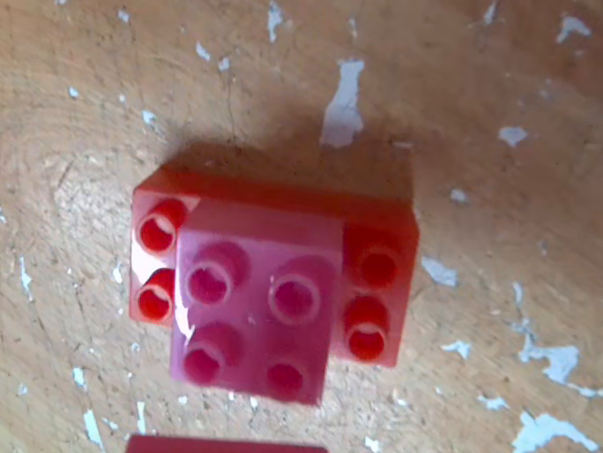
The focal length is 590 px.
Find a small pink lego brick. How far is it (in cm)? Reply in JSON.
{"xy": [258, 260], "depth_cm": 11.3}
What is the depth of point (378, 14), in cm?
13.3
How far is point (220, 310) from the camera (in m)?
0.12
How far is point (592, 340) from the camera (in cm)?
14.4
